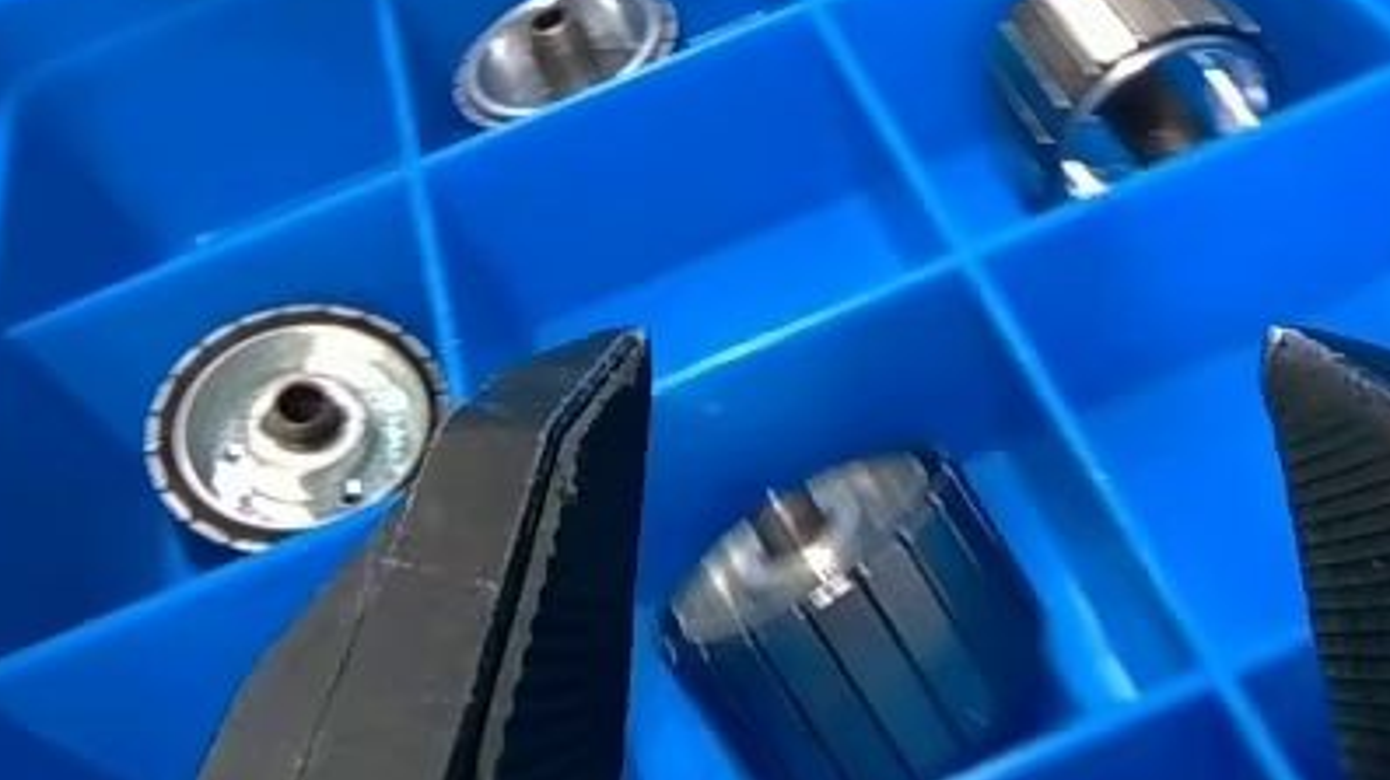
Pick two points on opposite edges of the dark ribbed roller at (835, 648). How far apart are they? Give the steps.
Actual size ≈ 3.4 cm
Edges: (712, 719), (1007, 550)
Apparent size = √((1007 - 712)² + (719 - 550)²) = 340 px
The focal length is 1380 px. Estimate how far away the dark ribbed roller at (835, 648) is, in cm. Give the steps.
Depth = focal length × actual size / apparent size = 1380 × 3.4 / 340 = 13.8 cm
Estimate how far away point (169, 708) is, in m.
0.13
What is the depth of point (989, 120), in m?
0.18
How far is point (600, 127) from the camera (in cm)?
16.8
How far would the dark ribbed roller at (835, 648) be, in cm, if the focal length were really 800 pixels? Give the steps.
Depth = focal length × actual size / apparent size = 800 × 3.4 / 340 = 8.0 cm
